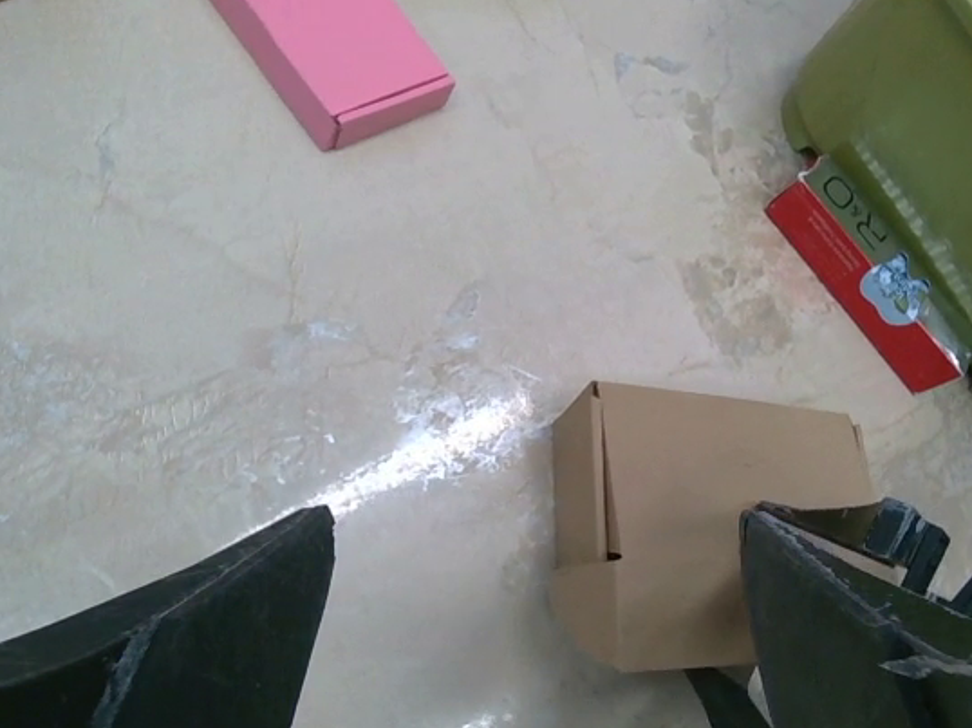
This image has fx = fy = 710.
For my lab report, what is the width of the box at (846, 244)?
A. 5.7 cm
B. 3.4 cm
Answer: A
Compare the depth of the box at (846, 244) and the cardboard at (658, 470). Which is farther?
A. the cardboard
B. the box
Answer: B
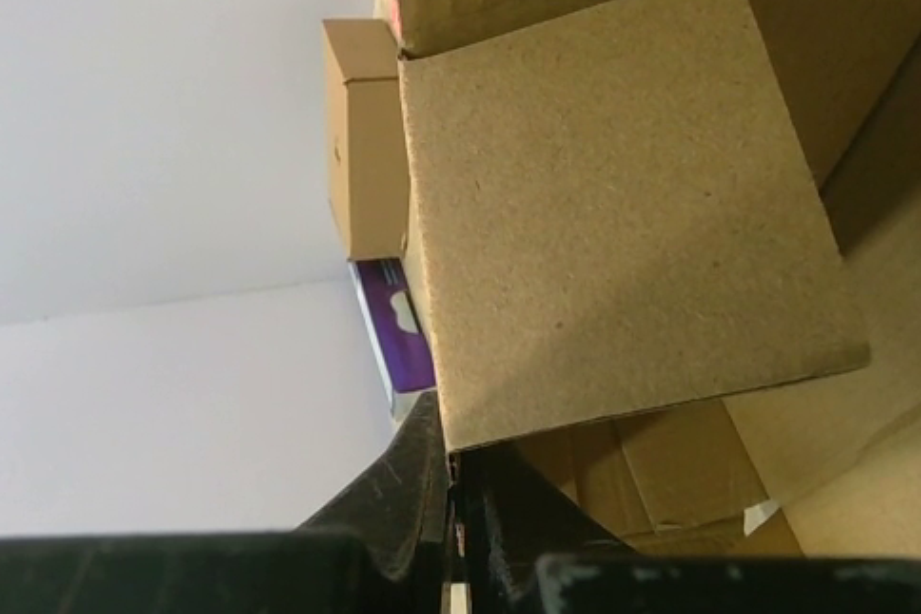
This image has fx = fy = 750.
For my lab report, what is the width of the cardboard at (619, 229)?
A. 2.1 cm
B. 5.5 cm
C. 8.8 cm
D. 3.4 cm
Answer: B
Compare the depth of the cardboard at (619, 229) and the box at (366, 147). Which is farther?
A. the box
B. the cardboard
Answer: A
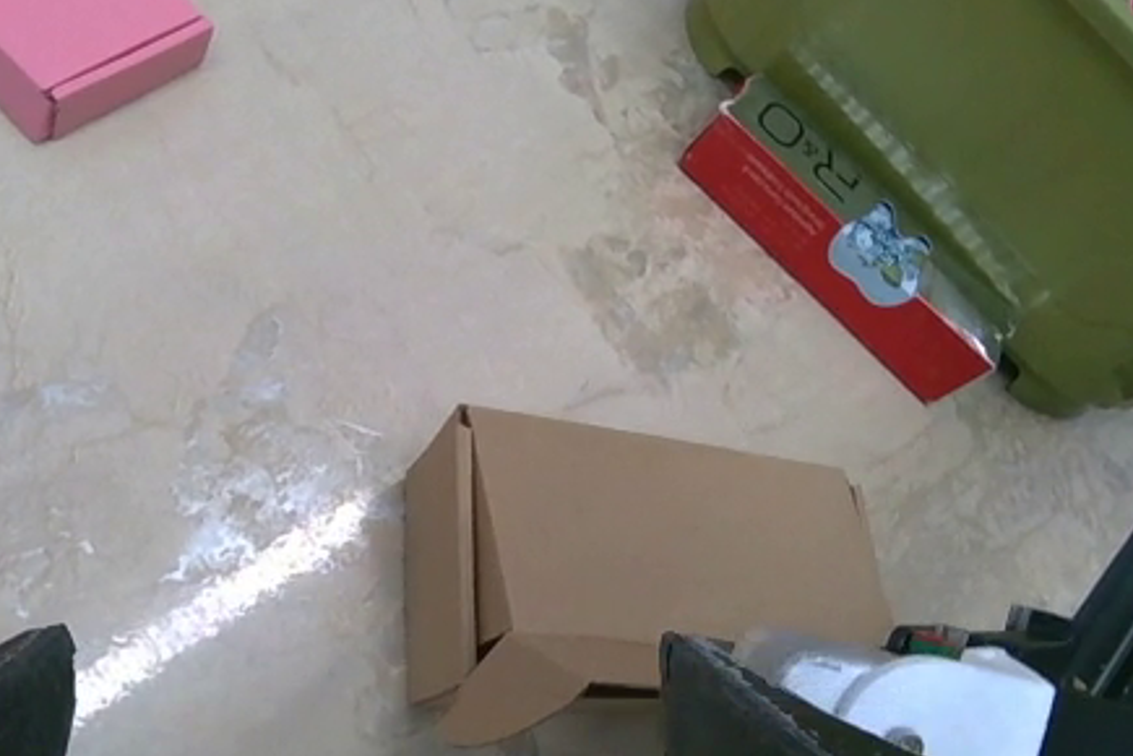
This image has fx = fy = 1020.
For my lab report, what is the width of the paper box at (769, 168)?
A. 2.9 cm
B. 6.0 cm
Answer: B
